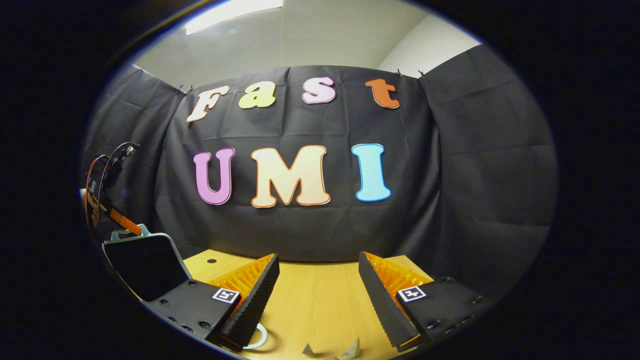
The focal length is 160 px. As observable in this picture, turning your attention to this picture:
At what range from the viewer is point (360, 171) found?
719 millimetres

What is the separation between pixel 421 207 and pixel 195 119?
1455 mm

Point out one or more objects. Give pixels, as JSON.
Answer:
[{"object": "tube", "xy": [350, 349]}, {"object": "lid", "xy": [142, 265]}]

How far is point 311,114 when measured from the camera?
73.4cm

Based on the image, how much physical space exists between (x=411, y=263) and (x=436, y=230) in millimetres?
331

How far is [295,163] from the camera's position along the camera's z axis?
0.700 meters

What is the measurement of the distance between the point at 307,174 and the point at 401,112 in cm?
67.9

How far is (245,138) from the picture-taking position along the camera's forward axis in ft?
2.250

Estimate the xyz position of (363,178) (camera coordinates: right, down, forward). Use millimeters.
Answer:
(198, -33, 713)

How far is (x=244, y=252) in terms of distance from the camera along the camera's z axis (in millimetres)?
670

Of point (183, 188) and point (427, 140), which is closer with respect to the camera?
point (183, 188)

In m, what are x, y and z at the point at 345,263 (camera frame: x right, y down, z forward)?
(0.125, 0.434, 0.686)

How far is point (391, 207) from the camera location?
70.2 centimetres

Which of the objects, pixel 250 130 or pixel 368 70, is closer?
pixel 250 130

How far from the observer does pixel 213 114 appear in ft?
2.285

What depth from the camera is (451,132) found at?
0.635 m

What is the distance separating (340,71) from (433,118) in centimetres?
68.2
